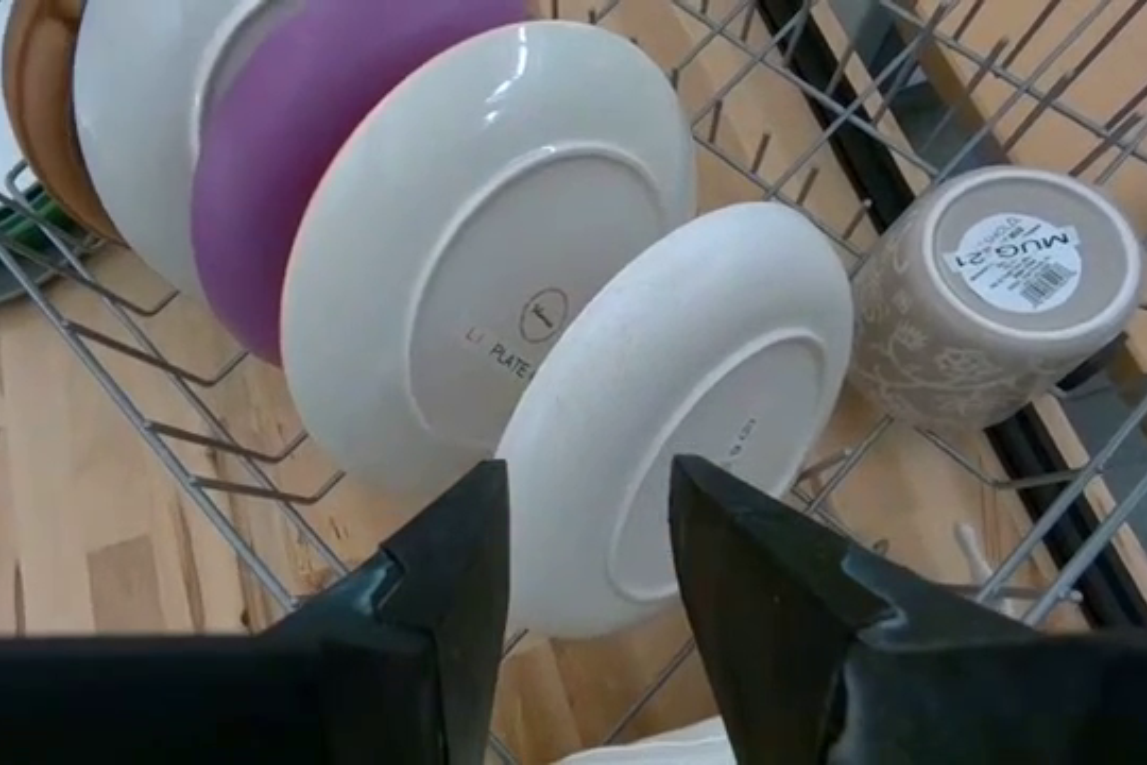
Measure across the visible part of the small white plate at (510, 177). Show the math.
Actual size ≈ 18.7 cm
Opposite edges: (309, 427), (629, 45)
Size in pixels = √((629 - 309)² + (427 - 45)²) = 498 px
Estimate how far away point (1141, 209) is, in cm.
40.2
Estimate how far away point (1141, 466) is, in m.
0.370
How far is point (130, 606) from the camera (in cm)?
42.0
